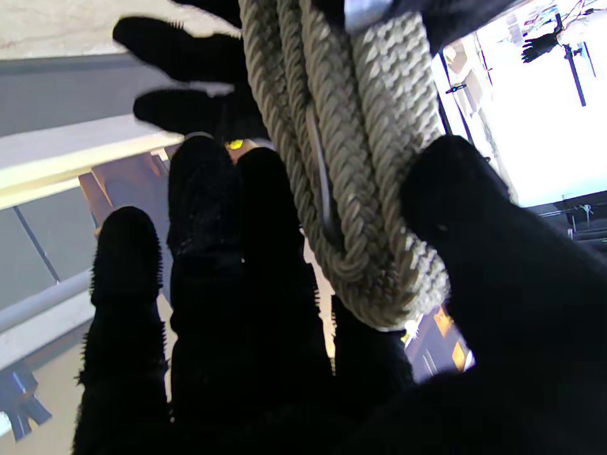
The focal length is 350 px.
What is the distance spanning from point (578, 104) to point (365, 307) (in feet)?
13.030

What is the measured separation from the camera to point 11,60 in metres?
0.347

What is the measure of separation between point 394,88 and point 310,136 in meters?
0.024

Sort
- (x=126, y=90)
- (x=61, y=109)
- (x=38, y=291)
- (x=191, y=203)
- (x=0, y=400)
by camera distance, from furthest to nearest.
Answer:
(x=126, y=90), (x=61, y=109), (x=38, y=291), (x=0, y=400), (x=191, y=203)

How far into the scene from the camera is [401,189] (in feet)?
0.286

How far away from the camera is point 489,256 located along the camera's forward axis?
6.9 centimetres

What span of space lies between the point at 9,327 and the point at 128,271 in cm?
29.3

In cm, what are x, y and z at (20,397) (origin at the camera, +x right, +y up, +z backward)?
(-24.5, -14.7, -27.9)

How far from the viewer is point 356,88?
8.9 centimetres

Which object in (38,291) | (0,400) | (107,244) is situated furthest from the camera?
(38,291)

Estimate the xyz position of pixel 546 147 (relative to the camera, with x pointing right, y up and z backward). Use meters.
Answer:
(2.364, 0.781, -3.520)

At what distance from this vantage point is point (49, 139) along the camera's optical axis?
1.153 feet

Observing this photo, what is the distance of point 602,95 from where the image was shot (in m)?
3.004

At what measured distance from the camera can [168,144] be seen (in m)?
0.449

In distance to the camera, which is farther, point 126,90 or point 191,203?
point 126,90

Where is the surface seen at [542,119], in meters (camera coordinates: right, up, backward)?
(2.159, 0.979, -3.270)

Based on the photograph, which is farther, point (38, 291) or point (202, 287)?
point (38, 291)

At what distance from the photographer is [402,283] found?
9.1cm

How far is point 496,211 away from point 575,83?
3826mm

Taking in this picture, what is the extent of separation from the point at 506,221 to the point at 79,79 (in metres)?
0.482

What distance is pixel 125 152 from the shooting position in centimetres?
40.6

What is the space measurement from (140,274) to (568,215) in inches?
208.86

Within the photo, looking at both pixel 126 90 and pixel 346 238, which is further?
pixel 126 90
